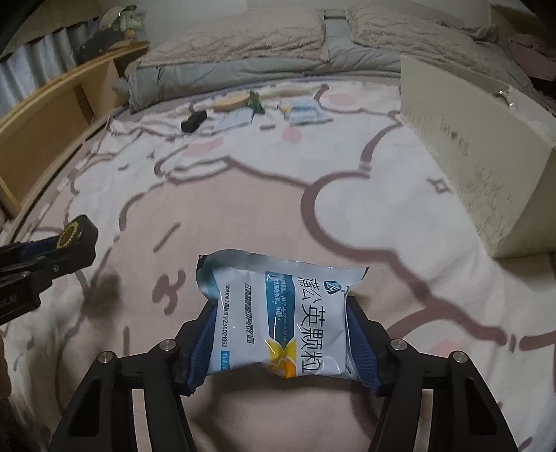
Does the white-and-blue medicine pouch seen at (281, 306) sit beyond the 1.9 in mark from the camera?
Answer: Yes
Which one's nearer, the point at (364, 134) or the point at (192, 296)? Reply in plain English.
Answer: Between the point at (192, 296) and the point at (364, 134), the nearer to the camera turns out to be the point at (192, 296).
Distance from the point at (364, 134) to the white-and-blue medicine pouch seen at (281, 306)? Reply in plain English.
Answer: Going straight from the white-and-blue medicine pouch seen at (281, 306) to the point at (364, 134) covers 10.3 in.
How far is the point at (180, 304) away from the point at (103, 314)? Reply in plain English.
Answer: As the crow flies, the point at (180, 304) to the point at (103, 314) is 3.4 in.
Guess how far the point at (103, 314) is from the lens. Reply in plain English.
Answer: From the viewpoint of this photo, the point at (103, 314) is 5.6 in away.
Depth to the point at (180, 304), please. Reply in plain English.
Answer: Seen from the camera, the point at (180, 304) lies at a depth of 5.6 in.
